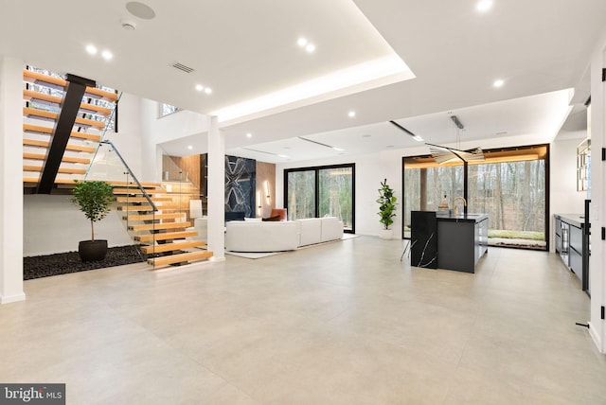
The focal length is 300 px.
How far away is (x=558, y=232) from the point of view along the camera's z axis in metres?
6.80

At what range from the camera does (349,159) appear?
11484 millimetres

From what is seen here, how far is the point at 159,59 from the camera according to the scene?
383cm

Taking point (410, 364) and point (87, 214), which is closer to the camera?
point (410, 364)

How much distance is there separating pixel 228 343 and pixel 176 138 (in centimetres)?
661

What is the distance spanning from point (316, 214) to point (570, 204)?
25.6ft

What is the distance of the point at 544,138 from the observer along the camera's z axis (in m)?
7.57

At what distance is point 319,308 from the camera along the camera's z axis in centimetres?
346

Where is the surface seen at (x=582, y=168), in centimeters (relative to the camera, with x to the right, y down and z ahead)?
(594, -71, 642)

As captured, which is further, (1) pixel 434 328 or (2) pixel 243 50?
(2) pixel 243 50

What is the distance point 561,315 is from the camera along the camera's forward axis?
328 centimetres

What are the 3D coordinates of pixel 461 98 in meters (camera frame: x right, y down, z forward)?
(2.34, -1.53, 4.46)

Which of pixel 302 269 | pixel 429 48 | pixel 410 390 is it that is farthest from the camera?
pixel 302 269

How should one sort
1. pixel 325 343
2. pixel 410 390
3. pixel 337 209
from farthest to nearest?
1. pixel 337 209
2. pixel 325 343
3. pixel 410 390

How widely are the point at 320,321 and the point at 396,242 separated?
21.2 feet

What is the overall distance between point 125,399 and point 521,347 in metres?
3.01

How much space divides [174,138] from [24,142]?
10.2 ft

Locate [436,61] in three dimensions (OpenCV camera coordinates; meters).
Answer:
(1.49, -1.57, 3.36)

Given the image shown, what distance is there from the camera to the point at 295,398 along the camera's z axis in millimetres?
1877

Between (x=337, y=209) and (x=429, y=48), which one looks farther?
(x=337, y=209)

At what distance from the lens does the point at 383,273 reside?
5.11m

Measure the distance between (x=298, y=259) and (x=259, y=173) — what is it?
6.99 metres

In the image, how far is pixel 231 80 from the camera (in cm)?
456
